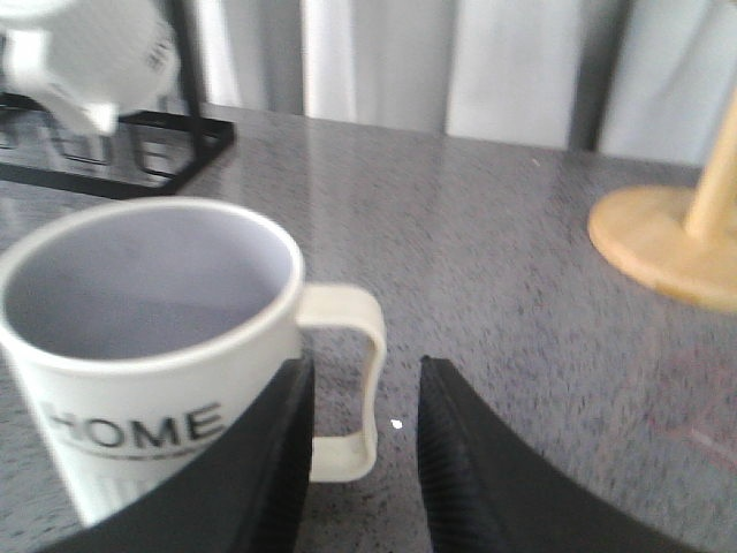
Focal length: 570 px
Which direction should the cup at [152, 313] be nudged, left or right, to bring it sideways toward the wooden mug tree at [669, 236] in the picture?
right

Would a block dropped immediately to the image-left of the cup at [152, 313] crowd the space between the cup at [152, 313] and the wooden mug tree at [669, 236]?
no

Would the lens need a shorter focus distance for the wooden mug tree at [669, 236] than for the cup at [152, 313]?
no

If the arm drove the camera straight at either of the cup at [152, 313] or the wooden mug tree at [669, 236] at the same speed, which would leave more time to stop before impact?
the wooden mug tree

